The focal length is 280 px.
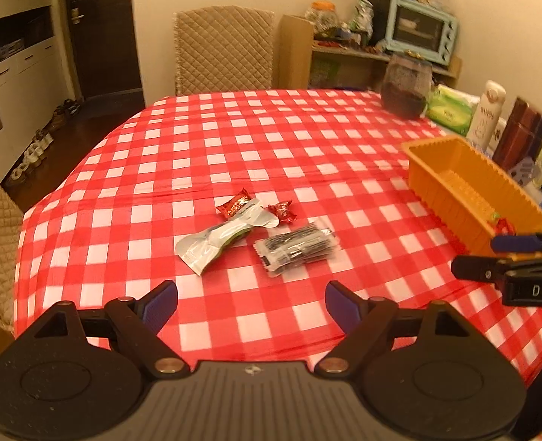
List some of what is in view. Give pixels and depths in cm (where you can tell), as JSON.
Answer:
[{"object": "long pale pouch", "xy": [224, 237], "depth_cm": 29.0}, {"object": "red-and-white checked tablecloth", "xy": [244, 143], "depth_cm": 46.5}, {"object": "quilted chair", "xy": [224, 48], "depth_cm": 101.3}, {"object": "dark clear-wrapped packet", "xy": [296, 245]}]

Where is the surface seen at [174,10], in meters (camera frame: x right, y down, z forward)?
(-0.436, -0.988, 0.994)

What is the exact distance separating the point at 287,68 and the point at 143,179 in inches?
43.18

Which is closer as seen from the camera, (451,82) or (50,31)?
(451,82)

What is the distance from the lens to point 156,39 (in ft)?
3.514

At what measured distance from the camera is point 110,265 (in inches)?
10.81

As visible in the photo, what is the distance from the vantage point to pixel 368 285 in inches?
11.23

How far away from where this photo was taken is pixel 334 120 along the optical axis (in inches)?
21.65

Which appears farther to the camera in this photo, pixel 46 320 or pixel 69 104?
pixel 69 104

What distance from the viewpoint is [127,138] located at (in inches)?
18.13

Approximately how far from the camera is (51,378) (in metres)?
0.042

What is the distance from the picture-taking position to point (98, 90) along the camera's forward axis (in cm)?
240.5

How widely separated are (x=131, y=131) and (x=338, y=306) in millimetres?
509

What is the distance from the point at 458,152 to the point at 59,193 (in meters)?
0.708

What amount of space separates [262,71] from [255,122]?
0.765 meters

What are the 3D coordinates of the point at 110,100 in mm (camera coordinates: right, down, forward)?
(-1653, -1249, 2388)

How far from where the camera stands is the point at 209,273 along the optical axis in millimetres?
283

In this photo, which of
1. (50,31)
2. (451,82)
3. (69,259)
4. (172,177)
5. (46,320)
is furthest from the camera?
(50,31)
